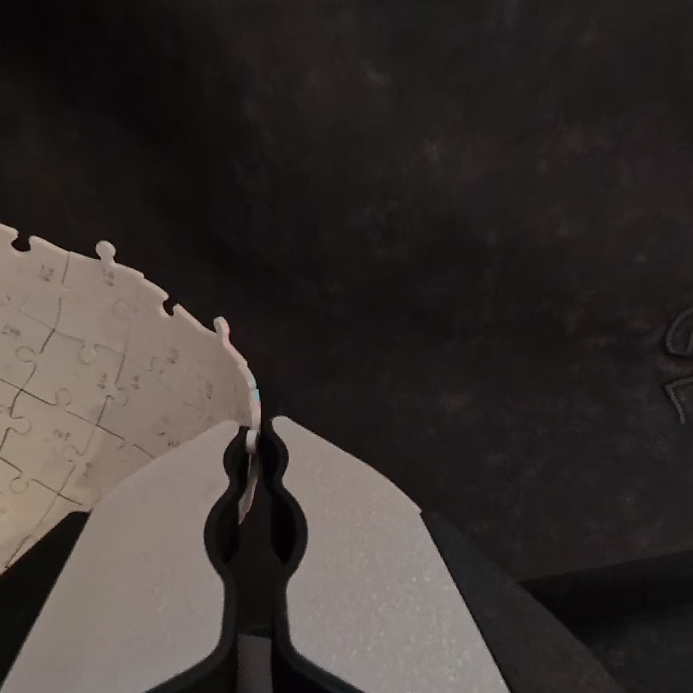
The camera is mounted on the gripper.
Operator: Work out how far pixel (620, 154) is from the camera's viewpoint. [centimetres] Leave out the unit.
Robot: 22.4
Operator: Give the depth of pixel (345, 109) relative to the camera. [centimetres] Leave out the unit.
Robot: 22.7
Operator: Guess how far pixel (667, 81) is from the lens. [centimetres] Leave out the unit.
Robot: 22.1
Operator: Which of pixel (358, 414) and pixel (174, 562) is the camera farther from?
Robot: pixel (358, 414)
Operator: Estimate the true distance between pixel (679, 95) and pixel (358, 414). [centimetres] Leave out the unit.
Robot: 15.0
